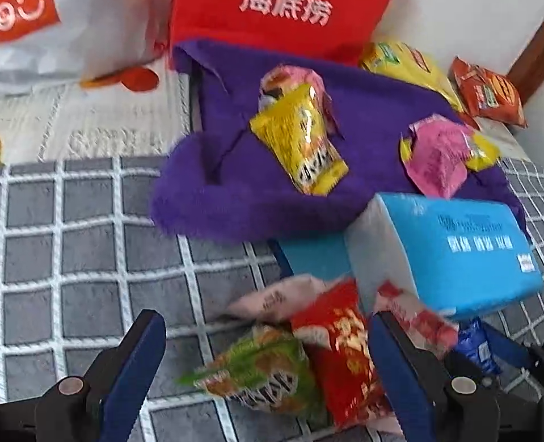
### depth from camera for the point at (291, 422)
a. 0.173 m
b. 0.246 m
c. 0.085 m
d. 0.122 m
a

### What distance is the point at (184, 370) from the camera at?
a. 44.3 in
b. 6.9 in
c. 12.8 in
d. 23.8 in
b

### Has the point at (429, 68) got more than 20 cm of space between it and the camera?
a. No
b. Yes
b

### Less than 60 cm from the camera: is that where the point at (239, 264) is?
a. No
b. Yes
b

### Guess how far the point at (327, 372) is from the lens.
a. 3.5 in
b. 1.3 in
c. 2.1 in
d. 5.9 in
d

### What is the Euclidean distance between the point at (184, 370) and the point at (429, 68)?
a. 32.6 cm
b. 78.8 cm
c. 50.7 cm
c

